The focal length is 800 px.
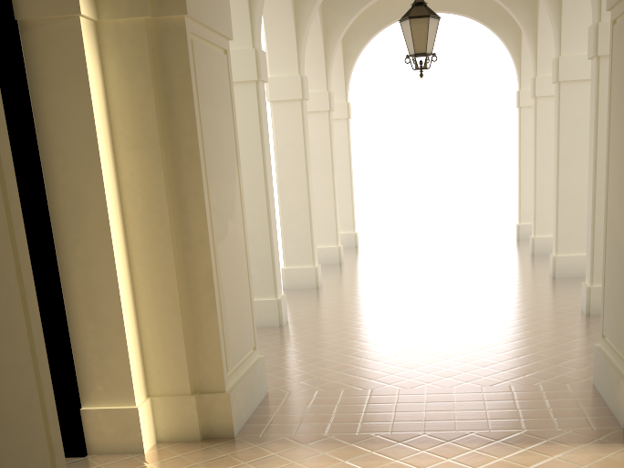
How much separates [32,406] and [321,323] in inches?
344

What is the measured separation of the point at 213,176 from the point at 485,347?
4515 millimetres

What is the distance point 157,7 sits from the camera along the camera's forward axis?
23.0 feet

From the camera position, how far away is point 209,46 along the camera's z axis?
302 inches

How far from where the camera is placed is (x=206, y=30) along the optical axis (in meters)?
7.62

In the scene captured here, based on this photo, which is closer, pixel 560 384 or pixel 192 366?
pixel 192 366

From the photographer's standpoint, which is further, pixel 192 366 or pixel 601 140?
pixel 601 140

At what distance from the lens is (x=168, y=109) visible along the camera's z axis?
7.10 meters

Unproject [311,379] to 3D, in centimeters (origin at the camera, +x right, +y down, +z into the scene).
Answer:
(-1, 166, 915)

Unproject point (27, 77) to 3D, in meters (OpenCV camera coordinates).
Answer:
(-2.22, -1.19, 6.84)

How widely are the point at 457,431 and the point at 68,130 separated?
411 cm

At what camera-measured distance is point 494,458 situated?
6205 mm

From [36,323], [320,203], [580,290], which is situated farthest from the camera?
[320,203]

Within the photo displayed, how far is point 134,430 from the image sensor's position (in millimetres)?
6947

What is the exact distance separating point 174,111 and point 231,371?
236 centimetres

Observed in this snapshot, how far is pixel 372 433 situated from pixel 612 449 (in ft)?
6.86

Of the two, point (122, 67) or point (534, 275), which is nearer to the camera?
point (122, 67)

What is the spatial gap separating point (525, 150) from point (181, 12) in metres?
17.3

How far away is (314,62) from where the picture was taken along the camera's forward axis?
19.6 meters

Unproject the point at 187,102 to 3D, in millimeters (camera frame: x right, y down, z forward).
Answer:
(-1020, -1048, 7069)

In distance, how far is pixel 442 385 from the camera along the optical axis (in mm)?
8475

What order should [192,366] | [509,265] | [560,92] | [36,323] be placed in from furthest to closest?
[509,265] > [560,92] > [192,366] > [36,323]

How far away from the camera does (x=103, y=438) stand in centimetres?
700
